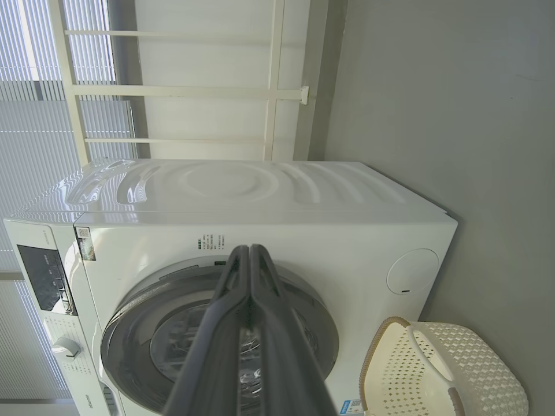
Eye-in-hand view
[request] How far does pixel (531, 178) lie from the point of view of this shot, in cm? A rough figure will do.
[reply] 45
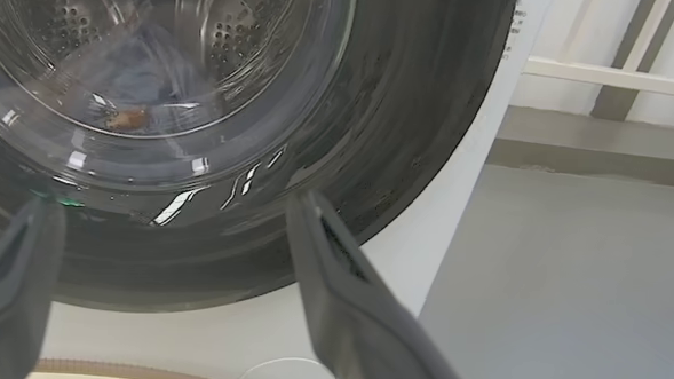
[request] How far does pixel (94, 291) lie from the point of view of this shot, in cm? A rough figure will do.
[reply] 41
